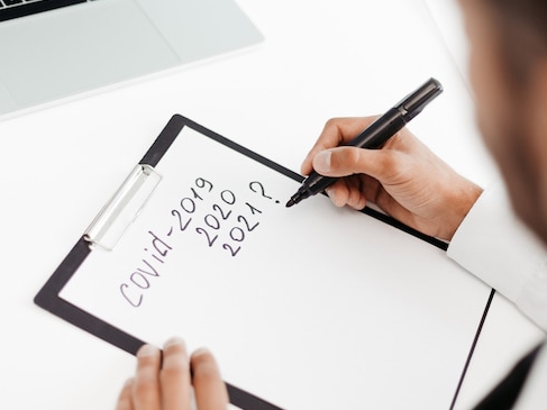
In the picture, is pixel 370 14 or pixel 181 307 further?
pixel 370 14

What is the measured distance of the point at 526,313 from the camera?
0.68m

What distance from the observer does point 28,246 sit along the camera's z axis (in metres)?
0.60

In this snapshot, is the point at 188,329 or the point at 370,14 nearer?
the point at 188,329

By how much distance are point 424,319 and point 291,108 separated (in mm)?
263

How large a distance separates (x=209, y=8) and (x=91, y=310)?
0.39m

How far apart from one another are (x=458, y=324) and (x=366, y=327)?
91mm

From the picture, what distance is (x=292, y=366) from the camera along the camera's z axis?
0.59 meters

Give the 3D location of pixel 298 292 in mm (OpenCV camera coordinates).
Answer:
(21, 75, 630)

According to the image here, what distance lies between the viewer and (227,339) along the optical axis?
590 mm

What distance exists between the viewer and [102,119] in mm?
706

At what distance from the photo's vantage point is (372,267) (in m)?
0.67

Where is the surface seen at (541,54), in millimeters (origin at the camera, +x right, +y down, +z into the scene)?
(115, -65, 314)

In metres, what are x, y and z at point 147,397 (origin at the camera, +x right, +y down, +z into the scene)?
(-0.09, 0.14, 0.54)

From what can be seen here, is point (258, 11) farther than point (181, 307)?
Yes

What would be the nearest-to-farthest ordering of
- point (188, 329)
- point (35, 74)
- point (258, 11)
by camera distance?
point (188, 329) < point (35, 74) < point (258, 11)

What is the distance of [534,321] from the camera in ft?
2.22

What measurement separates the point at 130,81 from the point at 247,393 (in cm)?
34

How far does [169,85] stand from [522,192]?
45 cm

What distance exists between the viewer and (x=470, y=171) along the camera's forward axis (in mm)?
773

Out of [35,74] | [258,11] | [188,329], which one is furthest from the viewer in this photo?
[258,11]

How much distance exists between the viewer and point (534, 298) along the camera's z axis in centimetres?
67

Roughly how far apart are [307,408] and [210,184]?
8.8 inches
